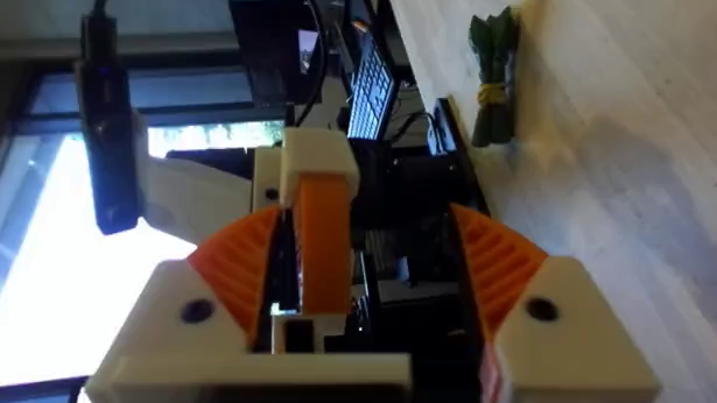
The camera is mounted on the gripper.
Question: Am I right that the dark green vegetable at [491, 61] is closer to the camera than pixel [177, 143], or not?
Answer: yes

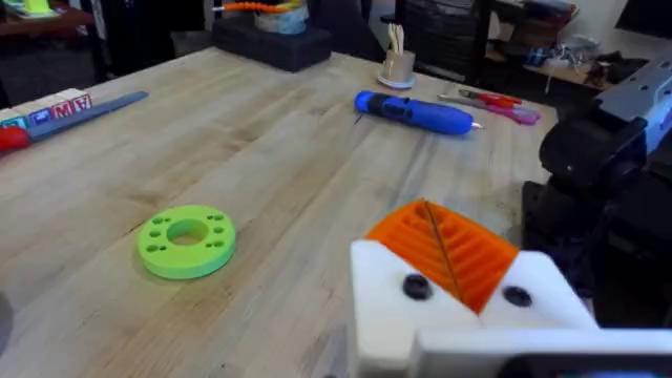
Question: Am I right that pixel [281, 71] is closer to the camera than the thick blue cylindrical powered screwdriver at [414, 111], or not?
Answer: no

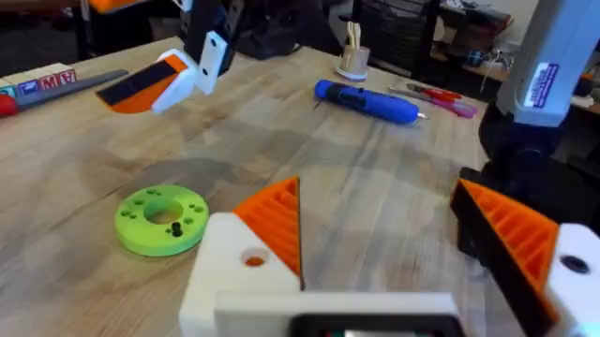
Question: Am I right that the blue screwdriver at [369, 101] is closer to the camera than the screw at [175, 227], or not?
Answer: no

